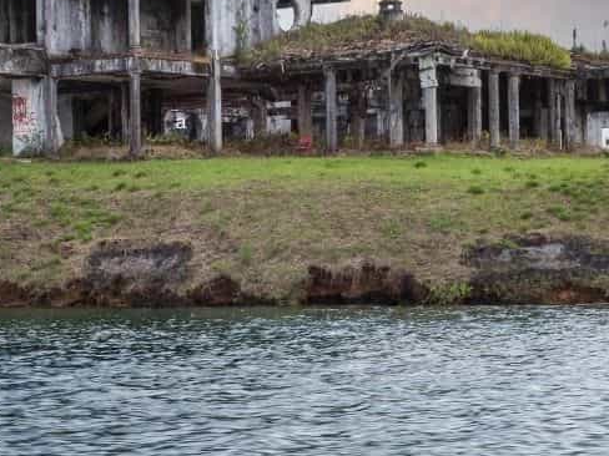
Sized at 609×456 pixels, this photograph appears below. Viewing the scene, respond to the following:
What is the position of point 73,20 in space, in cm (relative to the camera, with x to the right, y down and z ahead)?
(-1019, -915, 6648)

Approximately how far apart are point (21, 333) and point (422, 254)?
12.9 metres

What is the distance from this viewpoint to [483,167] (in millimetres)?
55807

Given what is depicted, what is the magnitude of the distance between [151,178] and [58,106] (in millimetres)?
14767

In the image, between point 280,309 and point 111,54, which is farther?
point 111,54

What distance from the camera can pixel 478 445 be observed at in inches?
884

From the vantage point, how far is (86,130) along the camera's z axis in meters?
70.5

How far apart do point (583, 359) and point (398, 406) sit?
664cm

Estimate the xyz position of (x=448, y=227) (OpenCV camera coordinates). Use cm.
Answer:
(435, -4, 4689)

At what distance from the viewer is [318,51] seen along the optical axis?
65.5 metres

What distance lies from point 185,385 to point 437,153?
3527cm

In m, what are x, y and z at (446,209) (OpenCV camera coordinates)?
(4.39, -0.58, 48.18)

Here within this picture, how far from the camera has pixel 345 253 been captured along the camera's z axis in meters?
45.7

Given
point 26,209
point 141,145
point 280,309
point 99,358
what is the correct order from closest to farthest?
point 99,358
point 280,309
point 26,209
point 141,145

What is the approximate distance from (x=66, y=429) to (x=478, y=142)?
144 feet

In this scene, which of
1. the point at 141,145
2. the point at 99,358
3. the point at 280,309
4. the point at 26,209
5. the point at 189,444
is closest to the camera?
the point at 189,444

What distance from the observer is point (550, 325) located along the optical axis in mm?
37376

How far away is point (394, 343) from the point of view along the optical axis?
34279mm

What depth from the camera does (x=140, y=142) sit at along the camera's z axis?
6269cm

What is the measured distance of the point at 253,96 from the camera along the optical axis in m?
76.6

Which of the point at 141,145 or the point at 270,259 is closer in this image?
the point at 270,259

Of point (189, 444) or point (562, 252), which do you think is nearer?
point (189, 444)

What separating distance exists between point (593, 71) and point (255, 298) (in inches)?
1404
